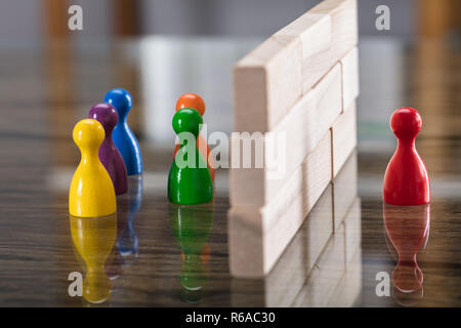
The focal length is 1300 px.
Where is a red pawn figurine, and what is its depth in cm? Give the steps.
Position in the image: (406, 163)
Edge pixels: (406, 108), (407, 205)
Size in pixels = sqrt((407 - 406)^2 + (205 - 108)^2) = 97 px
Physical size: about 2.6 cm
Depth = focal length * physical size / size in pixels = 1300 * 2.6 / 97 = 34.8 cm
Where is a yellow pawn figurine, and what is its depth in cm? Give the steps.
Position in the image: (90, 174)
Edge pixels: (87, 119), (92, 216)
Size in pixels = sqrt((92 - 87)^2 + (216 - 119)^2) = 97 px
Physical size: about 2.6 cm
Depth = focal length * physical size / size in pixels = 1300 * 2.6 / 97 = 34.8 cm
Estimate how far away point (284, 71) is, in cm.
30.3
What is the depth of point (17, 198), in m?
0.36
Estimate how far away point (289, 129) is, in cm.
30.8
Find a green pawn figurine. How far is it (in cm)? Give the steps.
Position in the image: (189, 163)
Edge pixels: (186, 109), (191, 204)
Size in pixels = sqrt((191 - 186)^2 + (204 - 109)^2) = 95 px
Physical size: about 2.6 cm
Depth = focal length * physical size / size in pixels = 1300 * 2.6 / 95 = 35.6 cm
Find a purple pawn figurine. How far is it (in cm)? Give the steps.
Position in the image: (110, 148)
Edge pixels: (100, 104), (120, 194)
Size in pixels = sqrt((120 - 100)^2 + (194 - 104)^2) = 92 px
Physical size: about 2.6 cm
Depth = focal length * physical size / size in pixels = 1300 * 2.6 / 92 = 36.7 cm
